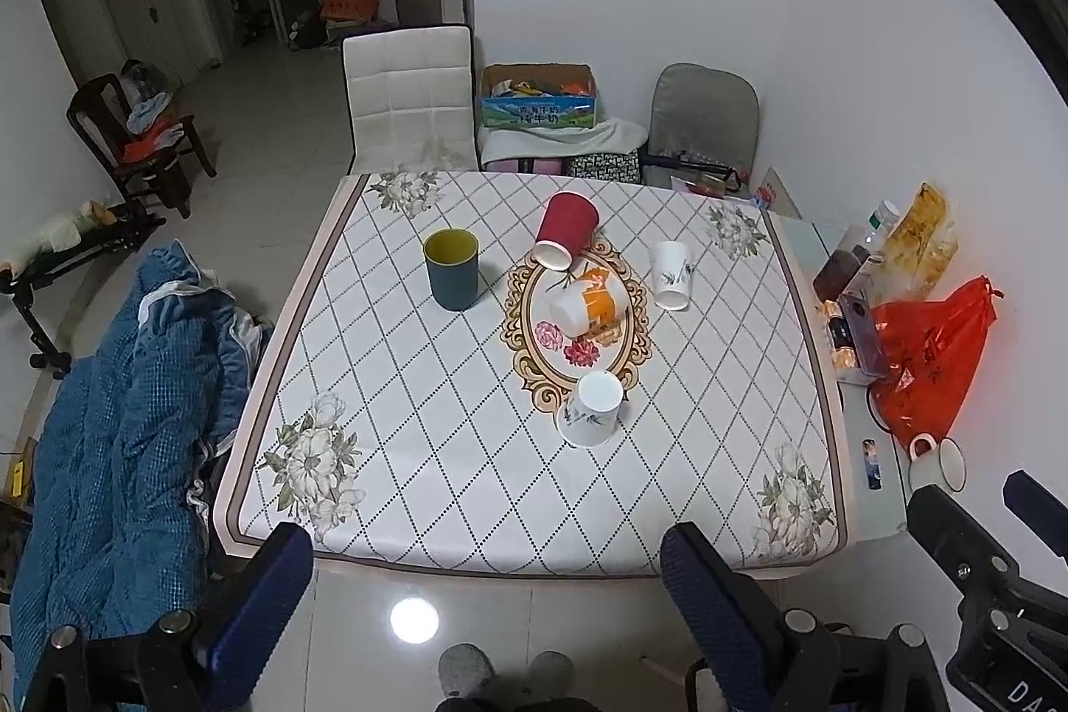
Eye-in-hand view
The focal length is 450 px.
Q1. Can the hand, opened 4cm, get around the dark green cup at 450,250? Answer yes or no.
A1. no

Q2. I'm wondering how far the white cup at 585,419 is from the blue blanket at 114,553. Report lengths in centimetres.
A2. ~122cm

